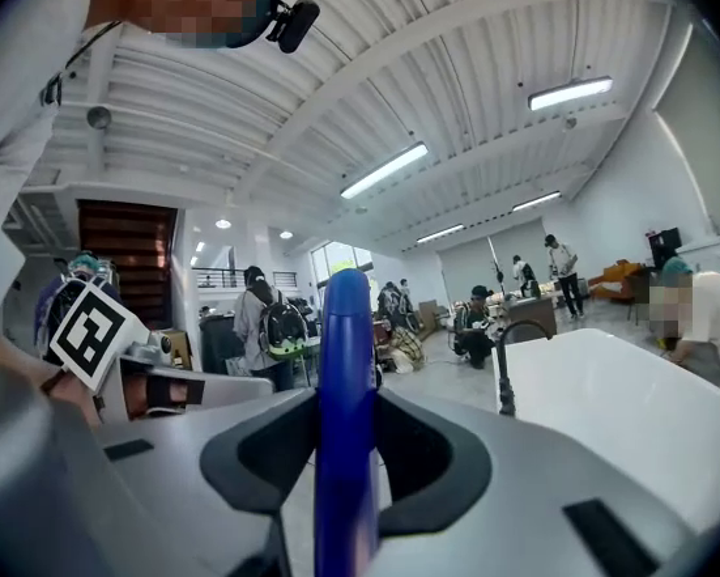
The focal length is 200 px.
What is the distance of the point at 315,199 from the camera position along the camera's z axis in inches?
114.40

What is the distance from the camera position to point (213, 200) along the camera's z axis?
193.7 centimetres

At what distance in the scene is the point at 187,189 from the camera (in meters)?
1.658

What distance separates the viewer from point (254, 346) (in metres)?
1.383

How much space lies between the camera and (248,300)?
1.410 meters

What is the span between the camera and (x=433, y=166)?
262.4 centimetres

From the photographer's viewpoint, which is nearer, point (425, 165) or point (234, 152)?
point (234, 152)

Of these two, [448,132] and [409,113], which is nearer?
[409,113]

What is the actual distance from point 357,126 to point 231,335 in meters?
2.775

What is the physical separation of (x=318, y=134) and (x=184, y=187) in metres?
1.640

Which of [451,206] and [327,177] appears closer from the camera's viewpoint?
[327,177]

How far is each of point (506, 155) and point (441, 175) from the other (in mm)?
1239

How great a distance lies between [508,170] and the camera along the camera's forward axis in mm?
2854

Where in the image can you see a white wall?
[656,173]

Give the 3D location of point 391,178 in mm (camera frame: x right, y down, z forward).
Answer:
(495, -1679, 2786)

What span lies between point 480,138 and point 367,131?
5.189 feet

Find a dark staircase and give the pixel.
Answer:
(128,246)

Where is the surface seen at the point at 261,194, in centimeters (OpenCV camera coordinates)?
(-137.1, -134.3, 243.8)

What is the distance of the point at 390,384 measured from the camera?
2502mm
